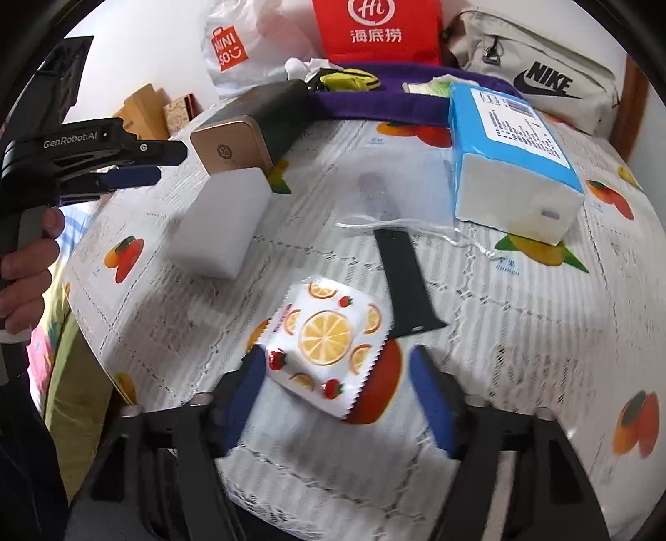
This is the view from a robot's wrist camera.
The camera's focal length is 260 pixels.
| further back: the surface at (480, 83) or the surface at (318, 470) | The surface at (480, 83) |
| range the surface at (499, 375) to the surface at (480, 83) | 17.4 inches |
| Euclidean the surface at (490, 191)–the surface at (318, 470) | 7.0 inches |
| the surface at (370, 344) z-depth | 4.9 inches |
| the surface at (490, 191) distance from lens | 5.1 inches |
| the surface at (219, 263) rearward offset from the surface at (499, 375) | 1.6 inches |
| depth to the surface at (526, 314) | 4.7 inches |
